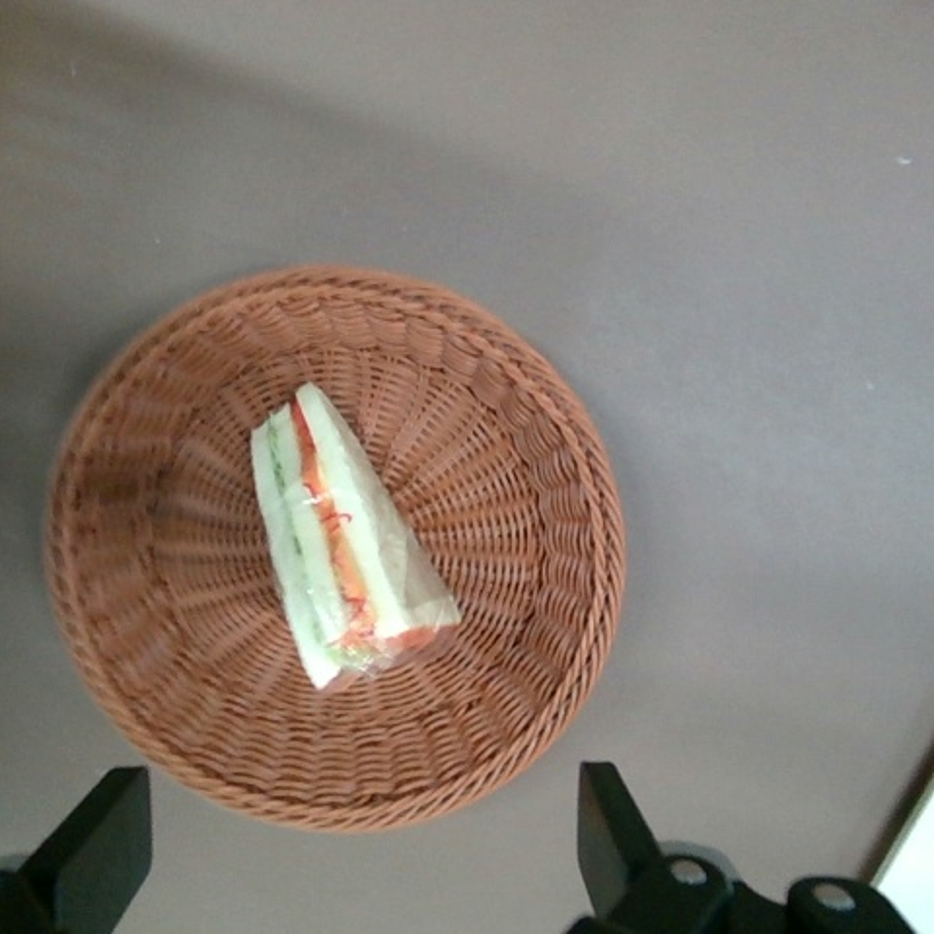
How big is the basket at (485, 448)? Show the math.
Actual span ≈ 29.1 cm
Edges: (48, 523), (624, 575)
Apparent span = √((624 - 48)² + (575 - 523)²) = 578 px
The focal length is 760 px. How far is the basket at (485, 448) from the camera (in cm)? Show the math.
Depth = focal length × actual span / apparent span = 760 × 29.1 / 578 = 38.3 cm
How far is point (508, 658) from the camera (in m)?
0.428
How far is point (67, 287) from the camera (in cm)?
41.1
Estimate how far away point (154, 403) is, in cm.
38.6
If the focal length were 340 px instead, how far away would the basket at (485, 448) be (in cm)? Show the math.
Depth = focal length × actual span / apparent span = 340 × 29.1 / 578 = 17.1 cm
